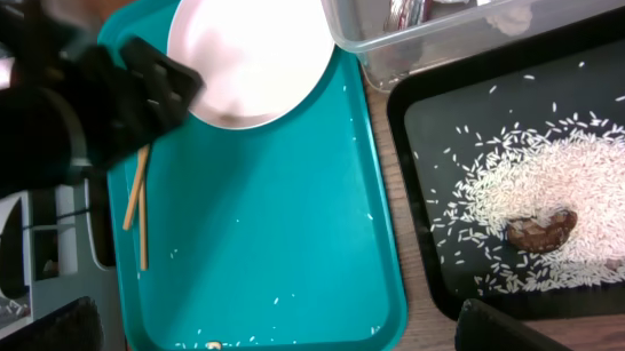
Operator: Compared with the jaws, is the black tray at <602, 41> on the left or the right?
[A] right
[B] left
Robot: A
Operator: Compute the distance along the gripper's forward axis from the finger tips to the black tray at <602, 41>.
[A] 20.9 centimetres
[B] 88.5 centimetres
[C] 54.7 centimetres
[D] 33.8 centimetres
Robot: A
